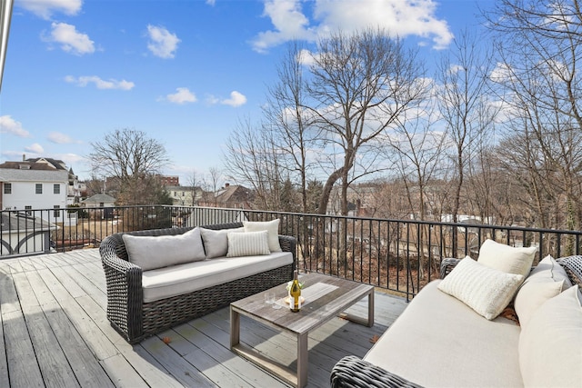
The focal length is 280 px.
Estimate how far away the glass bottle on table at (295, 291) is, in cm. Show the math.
Edges: (295, 271), (295, 312)
Actual size ≈ 28.6 cm
Size in the image = 312 - 271 = 41 px
Depth = focal length · actual size / size in the image = 280 · 28.6 / 41 = 195.3 cm
